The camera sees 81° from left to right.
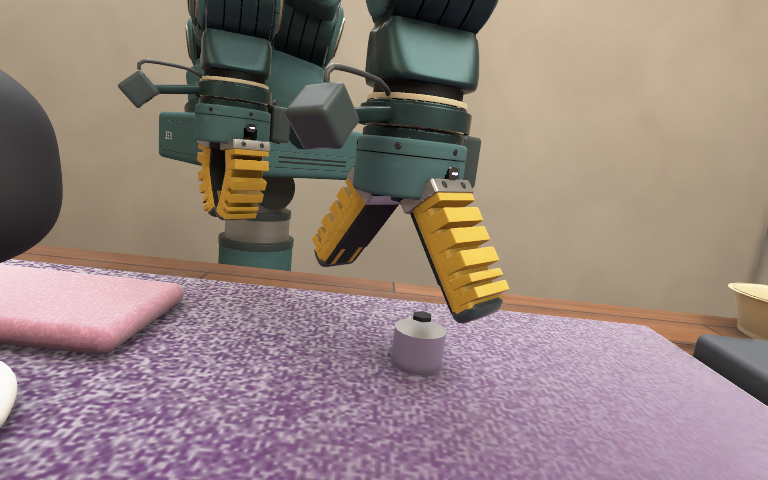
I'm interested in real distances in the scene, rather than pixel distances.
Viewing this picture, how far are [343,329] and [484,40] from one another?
1.58 meters

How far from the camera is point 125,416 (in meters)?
0.22

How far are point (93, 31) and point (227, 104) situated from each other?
1673 millimetres

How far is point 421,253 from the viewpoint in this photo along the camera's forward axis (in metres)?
1.81

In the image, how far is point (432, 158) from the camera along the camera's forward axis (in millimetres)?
255

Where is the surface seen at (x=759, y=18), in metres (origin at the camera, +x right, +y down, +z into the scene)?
(1.374, -0.811, 1.642)

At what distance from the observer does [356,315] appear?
1.293ft

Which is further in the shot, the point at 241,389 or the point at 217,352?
the point at 217,352

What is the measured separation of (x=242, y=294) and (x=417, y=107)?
10.06 inches

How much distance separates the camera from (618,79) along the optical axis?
1.68m

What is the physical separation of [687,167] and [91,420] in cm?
205.5

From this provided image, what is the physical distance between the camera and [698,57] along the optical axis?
166.7cm

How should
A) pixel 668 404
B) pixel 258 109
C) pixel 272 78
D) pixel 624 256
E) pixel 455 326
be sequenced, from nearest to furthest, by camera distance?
pixel 668 404 → pixel 455 326 → pixel 258 109 → pixel 272 78 → pixel 624 256

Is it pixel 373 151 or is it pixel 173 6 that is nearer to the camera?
pixel 373 151

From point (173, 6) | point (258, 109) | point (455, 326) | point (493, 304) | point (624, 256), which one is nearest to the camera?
point (493, 304)

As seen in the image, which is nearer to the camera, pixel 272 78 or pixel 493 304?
pixel 493 304

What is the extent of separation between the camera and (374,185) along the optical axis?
263 millimetres

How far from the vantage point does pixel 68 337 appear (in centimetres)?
27.2

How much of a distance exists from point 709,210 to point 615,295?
0.49 m

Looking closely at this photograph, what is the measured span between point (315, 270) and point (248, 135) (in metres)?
1.41

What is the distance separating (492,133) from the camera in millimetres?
1720

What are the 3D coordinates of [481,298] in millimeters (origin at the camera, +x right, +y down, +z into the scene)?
(54, 32, 248)

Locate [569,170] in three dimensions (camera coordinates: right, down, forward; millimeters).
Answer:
(722, -271, 1747)
